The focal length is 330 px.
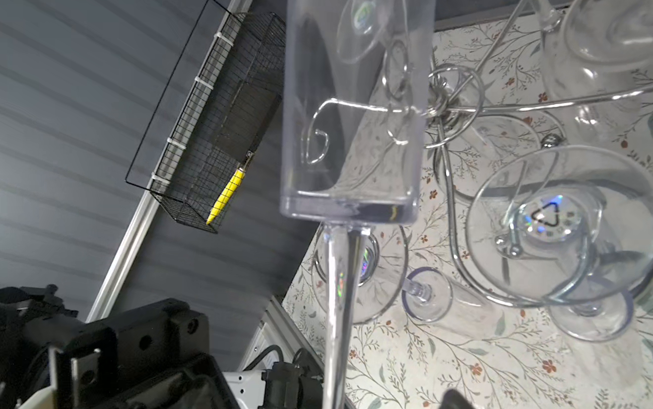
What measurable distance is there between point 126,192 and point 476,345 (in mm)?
672

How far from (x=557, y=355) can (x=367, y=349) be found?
11.79 inches

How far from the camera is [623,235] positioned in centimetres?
12.5

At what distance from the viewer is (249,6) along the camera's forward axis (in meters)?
0.685

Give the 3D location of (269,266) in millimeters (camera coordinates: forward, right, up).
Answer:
(872, -151, -154)

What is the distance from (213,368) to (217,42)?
631 mm

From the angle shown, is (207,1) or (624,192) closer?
(624,192)

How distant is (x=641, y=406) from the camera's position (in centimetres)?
32.1

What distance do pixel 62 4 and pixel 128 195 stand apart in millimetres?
312

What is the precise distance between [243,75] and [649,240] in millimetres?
701

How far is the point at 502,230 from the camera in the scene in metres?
0.153

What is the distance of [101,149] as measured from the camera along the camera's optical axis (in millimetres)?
627

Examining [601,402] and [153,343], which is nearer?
[153,343]

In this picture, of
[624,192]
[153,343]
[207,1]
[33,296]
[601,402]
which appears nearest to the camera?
[624,192]

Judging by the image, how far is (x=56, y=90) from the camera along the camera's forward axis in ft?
1.883

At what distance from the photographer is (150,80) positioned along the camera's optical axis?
63.9cm

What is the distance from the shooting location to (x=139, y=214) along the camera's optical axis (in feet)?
2.214

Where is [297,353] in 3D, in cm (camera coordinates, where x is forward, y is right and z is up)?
(71.4, -6.3, -30.3)

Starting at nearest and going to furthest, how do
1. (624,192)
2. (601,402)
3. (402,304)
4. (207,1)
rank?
(624,192), (601,402), (402,304), (207,1)

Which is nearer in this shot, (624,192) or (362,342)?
(624,192)

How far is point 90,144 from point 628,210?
74.3 centimetres

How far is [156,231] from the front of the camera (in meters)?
0.710

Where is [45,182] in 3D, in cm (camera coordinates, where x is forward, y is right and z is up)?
(59.6, -50.4, 3.7)
